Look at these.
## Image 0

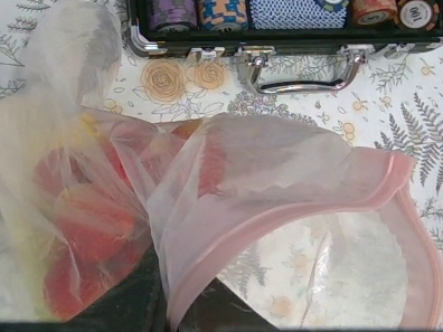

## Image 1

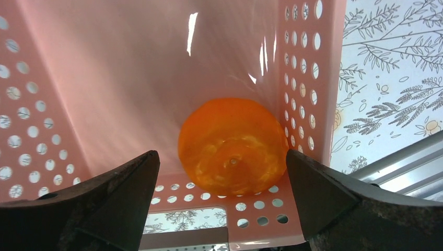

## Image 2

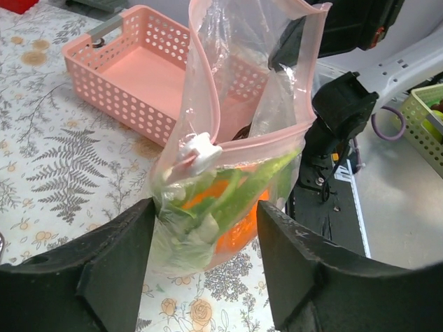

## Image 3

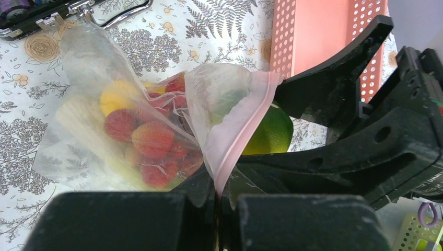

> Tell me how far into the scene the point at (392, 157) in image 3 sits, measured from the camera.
8.1cm
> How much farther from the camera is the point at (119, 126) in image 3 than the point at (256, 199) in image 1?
7.3cm
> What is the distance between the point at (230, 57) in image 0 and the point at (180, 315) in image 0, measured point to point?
36.8cm
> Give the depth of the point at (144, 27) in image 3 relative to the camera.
35.3cm
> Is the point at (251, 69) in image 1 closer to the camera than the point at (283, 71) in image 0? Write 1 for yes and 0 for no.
1
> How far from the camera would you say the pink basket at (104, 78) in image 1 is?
18.7cm
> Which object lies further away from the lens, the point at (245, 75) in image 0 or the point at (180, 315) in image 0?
The point at (245, 75) in image 0
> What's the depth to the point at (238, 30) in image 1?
17.5cm
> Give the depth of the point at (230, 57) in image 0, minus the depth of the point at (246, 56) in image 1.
25.0cm
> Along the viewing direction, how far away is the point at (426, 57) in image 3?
12.6cm
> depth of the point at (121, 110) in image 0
39.6cm
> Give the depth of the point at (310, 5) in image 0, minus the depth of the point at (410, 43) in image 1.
25.0cm
